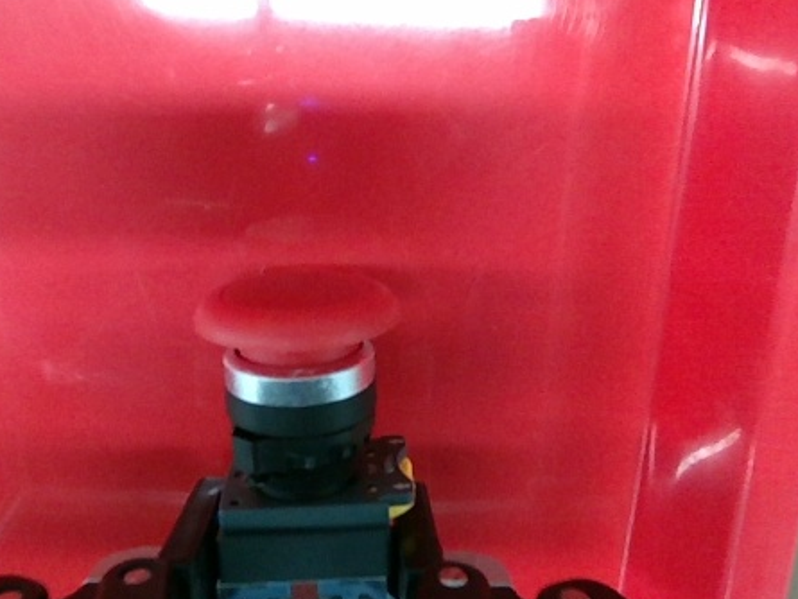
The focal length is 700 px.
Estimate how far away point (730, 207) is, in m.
0.149
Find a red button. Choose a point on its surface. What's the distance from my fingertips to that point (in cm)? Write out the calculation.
Where the fingertips would meet: pixel (309, 520), depth ≈ 16.4 cm
Red button: pixel (296, 312), depth ≈ 13.2 cm
Ahead = object depth - fingertip depth = 13.2 - 16.4 = -3.2 cm
Right of the fingertips ≈ 0.0 cm
Down from the fingertips ≈ -5.2 cm
Distance = √(ahead² + right² + down²) = √((-3.2)² + 0.0² + (-5.2)²) = 6.1 cm
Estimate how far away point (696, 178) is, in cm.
15.7
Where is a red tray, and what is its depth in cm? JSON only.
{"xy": [779, 178], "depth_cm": 13.8}
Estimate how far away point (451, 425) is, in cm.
17.2
